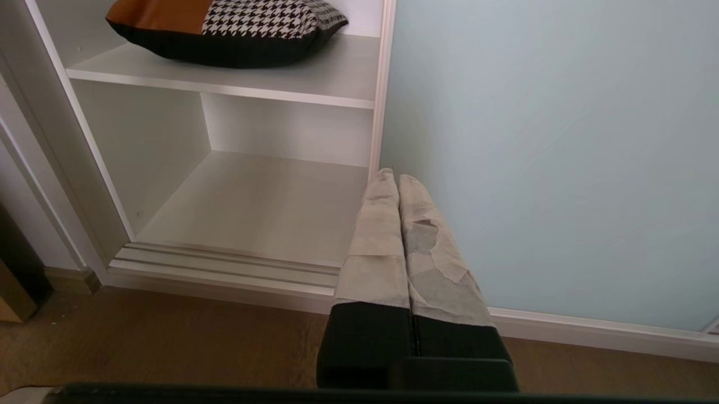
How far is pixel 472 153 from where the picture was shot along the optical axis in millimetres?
640

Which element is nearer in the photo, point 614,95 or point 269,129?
point 614,95

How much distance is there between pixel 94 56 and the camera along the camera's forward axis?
0.77m

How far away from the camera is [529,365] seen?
2.898 ft

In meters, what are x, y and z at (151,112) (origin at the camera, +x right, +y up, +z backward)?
(-0.589, 0.260, -1.004)

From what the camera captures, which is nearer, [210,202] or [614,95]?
[614,95]

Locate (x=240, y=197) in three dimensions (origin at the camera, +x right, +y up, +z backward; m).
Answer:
(-0.390, 0.024, -1.164)

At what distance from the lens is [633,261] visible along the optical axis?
0.78 metres

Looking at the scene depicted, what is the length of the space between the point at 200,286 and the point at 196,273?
3.6cm

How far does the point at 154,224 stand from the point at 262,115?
0.49m

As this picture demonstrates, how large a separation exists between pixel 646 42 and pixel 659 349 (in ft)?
2.71

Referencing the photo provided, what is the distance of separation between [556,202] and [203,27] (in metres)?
0.76

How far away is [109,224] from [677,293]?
1.40m

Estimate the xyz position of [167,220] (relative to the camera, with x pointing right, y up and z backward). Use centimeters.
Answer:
(-57.7, -4.6, -106.7)

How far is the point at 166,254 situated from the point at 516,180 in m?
0.89

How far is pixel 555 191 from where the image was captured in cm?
67.6

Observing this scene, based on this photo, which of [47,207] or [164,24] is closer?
[164,24]

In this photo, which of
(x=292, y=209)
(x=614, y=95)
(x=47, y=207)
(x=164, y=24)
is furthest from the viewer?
(x=292, y=209)

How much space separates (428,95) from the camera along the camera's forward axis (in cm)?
58.3

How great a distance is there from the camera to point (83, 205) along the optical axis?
2.740ft

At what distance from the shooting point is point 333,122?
4.031 ft

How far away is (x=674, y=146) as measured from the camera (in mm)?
604

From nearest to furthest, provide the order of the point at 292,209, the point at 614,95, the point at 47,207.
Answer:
the point at 614,95 < the point at 47,207 < the point at 292,209
